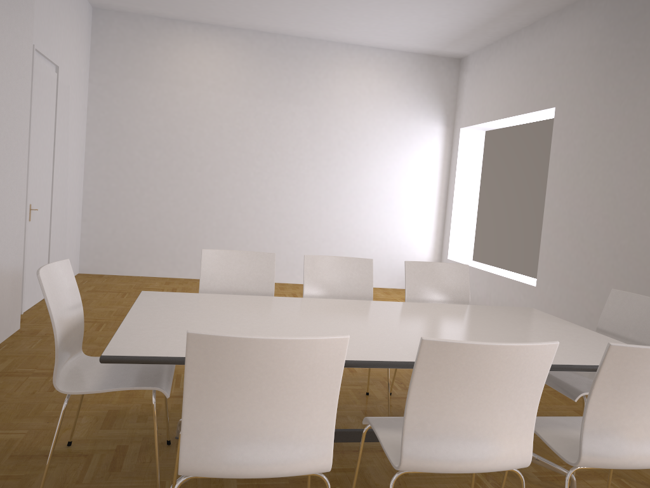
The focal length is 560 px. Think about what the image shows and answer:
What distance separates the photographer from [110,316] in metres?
5.42

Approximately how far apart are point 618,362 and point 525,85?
5.36 meters

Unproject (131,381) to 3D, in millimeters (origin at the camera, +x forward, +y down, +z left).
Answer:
(2381, 631, 820)

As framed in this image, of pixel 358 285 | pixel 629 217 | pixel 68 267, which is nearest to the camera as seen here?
pixel 68 267

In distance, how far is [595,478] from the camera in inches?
114

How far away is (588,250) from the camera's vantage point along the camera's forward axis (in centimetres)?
532

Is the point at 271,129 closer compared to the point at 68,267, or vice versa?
the point at 68,267

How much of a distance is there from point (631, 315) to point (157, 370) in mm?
2517

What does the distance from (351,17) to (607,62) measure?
9.86 feet

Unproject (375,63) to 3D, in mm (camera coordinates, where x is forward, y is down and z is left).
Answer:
(8157, -2446, -731)

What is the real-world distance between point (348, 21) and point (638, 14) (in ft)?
11.0

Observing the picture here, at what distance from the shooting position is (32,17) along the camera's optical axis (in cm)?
453

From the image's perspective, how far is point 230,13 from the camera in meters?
7.11

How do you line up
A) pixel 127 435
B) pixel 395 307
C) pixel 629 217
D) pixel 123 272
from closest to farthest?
1. pixel 127 435
2. pixel 395 307
3. pixel 629 217
4. pixel 123 272

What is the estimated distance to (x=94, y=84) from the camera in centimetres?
743

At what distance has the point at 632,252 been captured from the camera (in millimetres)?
4772

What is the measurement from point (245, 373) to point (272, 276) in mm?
2005

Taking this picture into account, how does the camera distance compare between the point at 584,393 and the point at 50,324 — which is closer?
the point at 584,393

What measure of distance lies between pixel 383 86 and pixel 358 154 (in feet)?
3.47

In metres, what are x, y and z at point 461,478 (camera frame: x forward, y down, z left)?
(2.78, 1.21, -0.68)

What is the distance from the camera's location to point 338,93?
809 cm

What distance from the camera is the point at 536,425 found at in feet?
7.48

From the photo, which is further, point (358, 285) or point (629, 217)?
point (629, 217)
